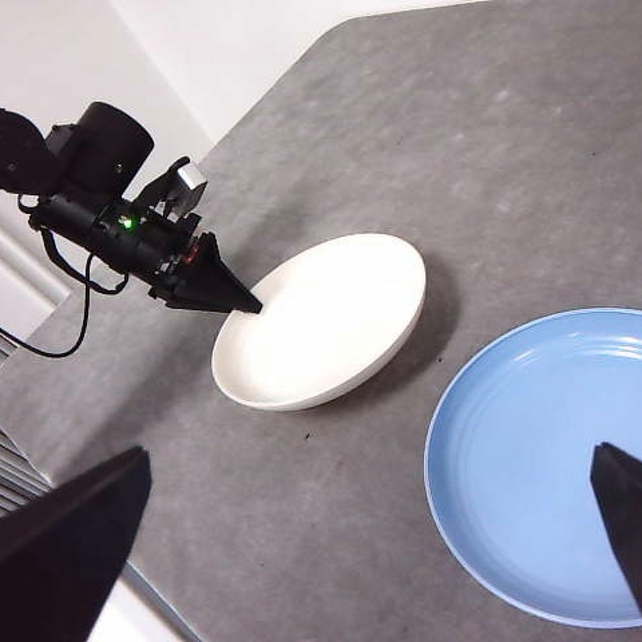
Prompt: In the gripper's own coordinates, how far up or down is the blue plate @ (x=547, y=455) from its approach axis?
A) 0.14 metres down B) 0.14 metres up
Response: A

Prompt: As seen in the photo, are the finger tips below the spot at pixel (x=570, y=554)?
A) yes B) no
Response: B

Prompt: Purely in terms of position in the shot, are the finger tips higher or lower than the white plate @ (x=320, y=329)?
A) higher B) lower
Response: B

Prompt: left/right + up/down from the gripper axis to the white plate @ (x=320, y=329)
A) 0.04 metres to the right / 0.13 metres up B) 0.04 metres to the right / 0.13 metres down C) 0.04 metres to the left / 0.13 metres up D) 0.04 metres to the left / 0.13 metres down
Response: D

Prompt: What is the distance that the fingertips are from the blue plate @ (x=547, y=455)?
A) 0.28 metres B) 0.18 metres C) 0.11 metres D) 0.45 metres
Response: A

